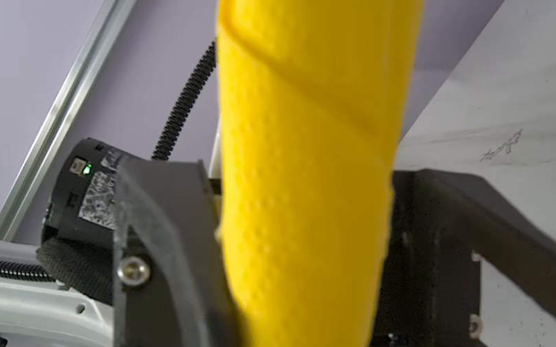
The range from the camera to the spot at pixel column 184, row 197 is 0.093 m.
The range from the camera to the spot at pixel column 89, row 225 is 0.200 m.
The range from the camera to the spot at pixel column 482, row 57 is 0.608 m.
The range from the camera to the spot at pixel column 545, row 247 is 0.086 m.
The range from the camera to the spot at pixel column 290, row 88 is 0.053 m.
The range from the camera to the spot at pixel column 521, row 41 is 0.561 m.
